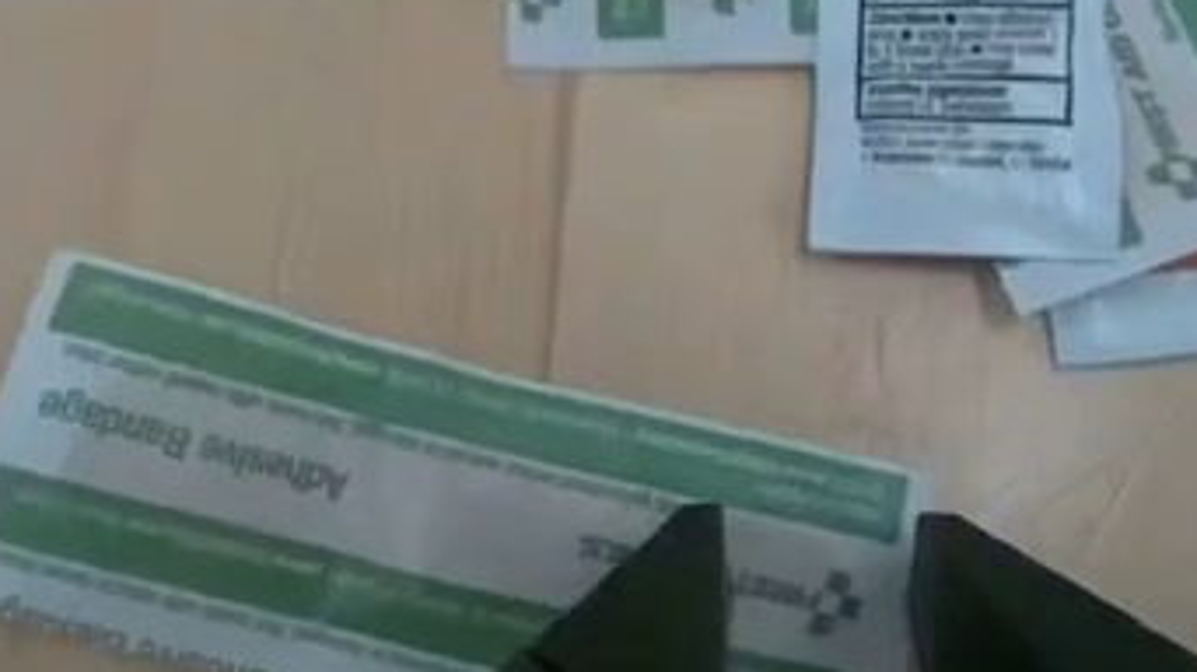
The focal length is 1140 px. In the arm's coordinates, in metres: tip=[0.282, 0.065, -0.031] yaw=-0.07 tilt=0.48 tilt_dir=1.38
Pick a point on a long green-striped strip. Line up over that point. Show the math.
Long green-striped strip: pixel (246, 344)
Spot straight below the gripper: (823, 552)
Gap right in the picture ≈ -0.052 m
Gap up in the picture ≈ 0.018 m
Picture right, in the arm's axes = (cos(yaw), sin(yaw)) = (cos(-0.07), sin(-0.07)) = (0.998, -0.070)
Picture up, in the arm's axes = (-sin(yaw), cos(yaw)) = (0.070, 0.998)
Move = gap right × picture right + gap up × picture up = -0.052 × (0.998, -0.070) + 0.018 × (0.070, 0.998) = (-0.051, 0.022) m
Target = tip + move = (0.282, 0.065) + (-0.051, 0.022) = (0.231, 0.087) m
Length of the move = √((-0.051)² + 0.022²) = 0.056 m
Lined up before the move (within 0.02 m)? 0.056 ≥ 0.02, so no
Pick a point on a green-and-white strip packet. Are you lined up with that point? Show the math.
Green-and-white strip packet: pixel (295, 509)
Spot straight below the gripper: (823, 552)
Gap right in the picture ≈ -0.048 m
Gap up in the picture ≈ 0.004 m
Picture right, in the arm's axes = (cos(yaw), sin(yaw)) = (cos(-0.07), sin(-0.07)) = (0.998, -0.070)
Picture up, in the arm's axes = (-sin(yaw), cos(yaw)) = (0.070, 0.998)
Move = gap right × picture right + gap up × picture up = -0.048 × (0.998, -0.070) + 0.004 × (0.070, 0.998) = (-0.048, 0.007) m
Target = tip + move = (0.282, 0.065) + (-0.048, 0.007) = (0.234, 0.072) m
Length of the move = √((-0.048)² + 0.007²) = 0.049 m
Lined up (within 0.02 m)? 0.049 ≥ 0.02, so no
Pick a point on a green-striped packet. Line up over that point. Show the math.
Green-striped packet: pixel (614, 8)
Spot straight below the gripper: (823, 552)
Gap right in the picture ≈ -0.021 m
Gap up in the picture ≈ 0.051 m
Picture right, in the arm's axes = (cos(yaw), sin(yaw)) = (cos(-0.07), sin(-0.07)) = (0.998, -0.070)
Picture up, in the arm's axes = (-sin(yaw), cos(yaw)) = (0.070, 0.998)
Move = gap right × picture right + gap up × picture up = -0.021 × (0.998, -0.070) + 0.051 × (0.070, 0.998) = (-0.017, 0.052) m
Target = tip + move = (0.282, 0.065) + (-0.017, 0.052) = (0.265, 0.117) m
Length of the move = √((-0.017)² + 0.052²) = 0.055 m
Lined up before the move (within 0.02 m)? 0.055 ≥ 0.02, so no
